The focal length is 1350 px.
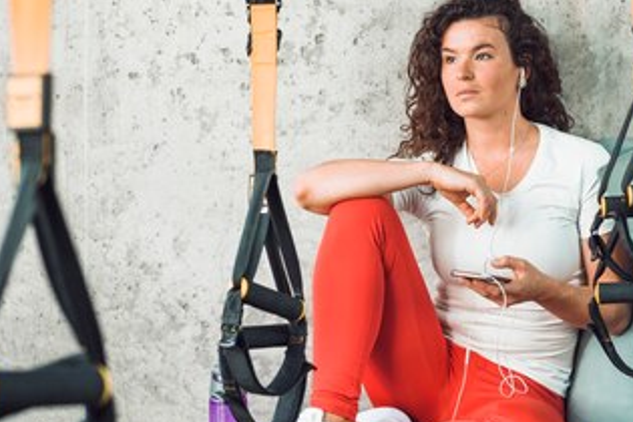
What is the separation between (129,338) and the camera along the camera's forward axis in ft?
11.3

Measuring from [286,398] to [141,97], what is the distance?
1.27 meters

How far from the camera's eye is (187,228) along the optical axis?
11.3ft

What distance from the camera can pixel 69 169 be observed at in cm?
345

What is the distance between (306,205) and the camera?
10.1 ft

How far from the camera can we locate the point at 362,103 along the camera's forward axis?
339cm

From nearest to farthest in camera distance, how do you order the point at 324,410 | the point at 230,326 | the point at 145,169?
the point at 230,326 → the point at 324,410 → the point at 145,169

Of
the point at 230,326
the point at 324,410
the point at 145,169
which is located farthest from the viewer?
the point at 145,169

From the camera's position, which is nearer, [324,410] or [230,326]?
[230,326]

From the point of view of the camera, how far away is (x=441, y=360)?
310 centimetres

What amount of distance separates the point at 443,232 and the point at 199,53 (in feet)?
2.61

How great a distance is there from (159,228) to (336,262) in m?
0.66

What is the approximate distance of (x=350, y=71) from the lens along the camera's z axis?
338 cm

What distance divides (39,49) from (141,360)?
227cm

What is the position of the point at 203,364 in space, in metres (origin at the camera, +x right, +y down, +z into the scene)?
(-0.28, 0.39, 3.44)

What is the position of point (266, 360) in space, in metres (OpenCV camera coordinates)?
(-0.13, 0.38, 3.46)

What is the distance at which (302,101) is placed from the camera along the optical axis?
339cm

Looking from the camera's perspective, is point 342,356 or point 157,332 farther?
point 157,332

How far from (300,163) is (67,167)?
601mm

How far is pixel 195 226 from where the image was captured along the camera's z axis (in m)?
3.43

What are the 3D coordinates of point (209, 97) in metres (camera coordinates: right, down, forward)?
(-0.27, -0.29, 3.42)

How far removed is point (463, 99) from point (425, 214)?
11.3 inches
